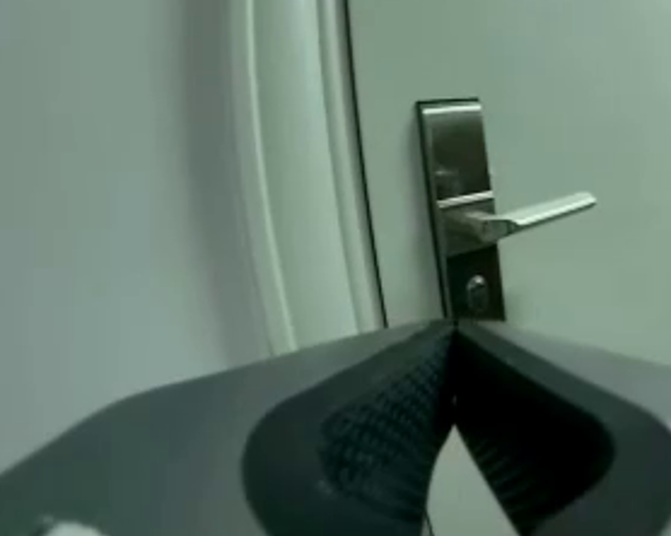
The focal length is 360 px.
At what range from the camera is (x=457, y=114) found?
30.8cm

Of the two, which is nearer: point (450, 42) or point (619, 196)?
point (450, 42)

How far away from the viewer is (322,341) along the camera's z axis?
0.35 m

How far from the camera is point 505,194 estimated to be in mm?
340

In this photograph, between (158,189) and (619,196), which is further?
(619,196)

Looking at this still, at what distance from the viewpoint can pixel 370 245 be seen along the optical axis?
0.35m

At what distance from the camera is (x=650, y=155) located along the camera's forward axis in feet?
1.14

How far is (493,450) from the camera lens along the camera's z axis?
98mm

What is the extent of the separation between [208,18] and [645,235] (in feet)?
1.87

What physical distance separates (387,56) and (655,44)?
407 mm

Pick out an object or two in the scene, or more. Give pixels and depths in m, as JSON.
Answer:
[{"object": "lock plate", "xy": [459, 213], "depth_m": 0.328}]

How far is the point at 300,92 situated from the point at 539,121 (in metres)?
0.25

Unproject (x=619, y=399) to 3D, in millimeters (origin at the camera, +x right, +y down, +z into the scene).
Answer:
(53, 30, 60)

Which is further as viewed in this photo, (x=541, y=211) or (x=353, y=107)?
(x=353, y=107)

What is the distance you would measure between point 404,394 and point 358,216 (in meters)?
0.26

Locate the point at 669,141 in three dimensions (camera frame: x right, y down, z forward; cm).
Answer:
(45.9, -15.1, 34.4)

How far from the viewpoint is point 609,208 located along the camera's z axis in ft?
1.17

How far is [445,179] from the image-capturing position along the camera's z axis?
321mm
